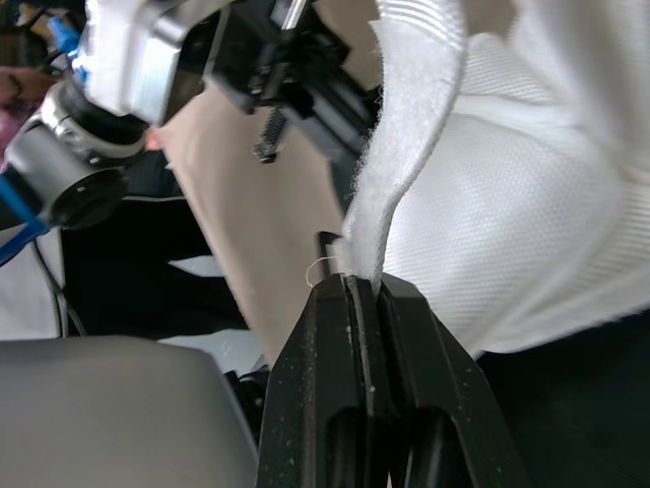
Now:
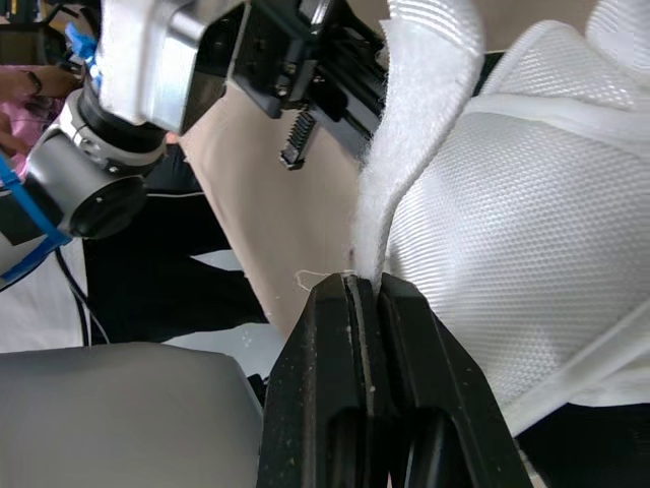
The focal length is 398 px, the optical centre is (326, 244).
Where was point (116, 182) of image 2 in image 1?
[96, 173]
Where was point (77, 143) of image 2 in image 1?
[58, 135]
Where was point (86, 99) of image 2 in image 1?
[68, 92]
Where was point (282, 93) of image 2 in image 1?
[256, 91]
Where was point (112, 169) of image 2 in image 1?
[92, 160]
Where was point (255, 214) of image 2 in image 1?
[234, 210]
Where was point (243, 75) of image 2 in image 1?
[220, 74]
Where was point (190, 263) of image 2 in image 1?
[169, 270]
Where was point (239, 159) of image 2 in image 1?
[219, 158]
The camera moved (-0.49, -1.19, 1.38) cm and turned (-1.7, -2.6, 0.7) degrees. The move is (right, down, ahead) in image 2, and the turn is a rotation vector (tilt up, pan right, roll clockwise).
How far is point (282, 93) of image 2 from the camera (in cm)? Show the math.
Same point in image 1: (256, 91)
Lens distortion: small
With the camera's turn undone = (256, 91) rotated by (1.7, 2.6, -0.7) degrees = (272, 79)
Shift in y = 79 − 93 = -14 px
Pixels from centre = 79 − 244 = -165 px
Depth = (focal length × move down − pixels from centre × move ahead) / shift = (398 × (-1.19) − (-165) × 1.38) / (-14) = (-473.62 − (-227.7)) / (-14) = -245.92 / (-14) = 17.6 cm
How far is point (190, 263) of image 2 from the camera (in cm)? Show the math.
Same point in image 1: (169, 270)
Lens distortion: small
With the camera's turn undone = (169, 270) rotated by (1.7, 2.6, -0.7) degrees = (190, 260)
Shift in y = 260 − 263 = -3 px, too small to triangulate
Depth ≈ 85.0 cm
